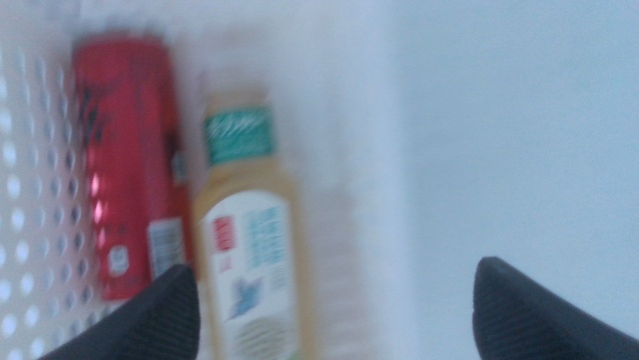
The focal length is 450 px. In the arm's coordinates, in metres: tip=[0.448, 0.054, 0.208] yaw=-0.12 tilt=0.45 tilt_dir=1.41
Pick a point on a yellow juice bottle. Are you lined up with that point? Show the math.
Yellow juice bottle: pixel (245, 254)
Where the gripper would land: (324, 240)
Error right in the image ≈ -0.042 m
Error up in the image ≈ 0.001 m
Image right, in the arm's axes = (cos(yaw), sin(yaw)) = (cos(-0.12), sin(-0.12)) = (0.993, -0.120)
Image up, in the arm's axes = (-sin(yaw), cos(yaw)) = (0.120, 0.993)
Move = error right * image right + error up * image up = -0.042 * (0.993, -0.120) + 0.001 * (0.120, 0.993) = (-0.042, 0.006) m
Goal = tip + move = (0.448, 0.054) + (-0.042, 0.006) = (0.406, 0.060) m
Length of the move = sqrt((-0.042)^2 + 0.006^2) = 0.042 m
Lined up (within 0.02 m)? 0.042 >= 0.02, so no
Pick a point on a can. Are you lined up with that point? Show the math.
Can: pixel (130, 171)
Where the gripper would land: (324, 240)
Error right in the image ≈ -0.104 m
Error up in the image ≈ 0.047 m
Image right, in the arm's axes = (cos(yaw), sin(yaw)) = (cos(-0.12), sin(-0.12)) = (0.993, -0.120)
Image up, in the arm's axes = (-sin(yaw), cos(yaw)) = (0.120, 0.993)
Move = error right * image right + error up * image up = -0.104 * (0.993, -0.120) + 0.047 * (0.120, 0.993) = (-0.098, 0.059) m
Goal = tip + move = (0.448, 0.054) + (-0.098, 0.059) = (0.350, 0.113) m
Length of the move = sqrt((-0.098)^2 + 0.059^2) = 0.114 m
Lined up (within 0.02 m)? 0.114 >= 0.02, so no
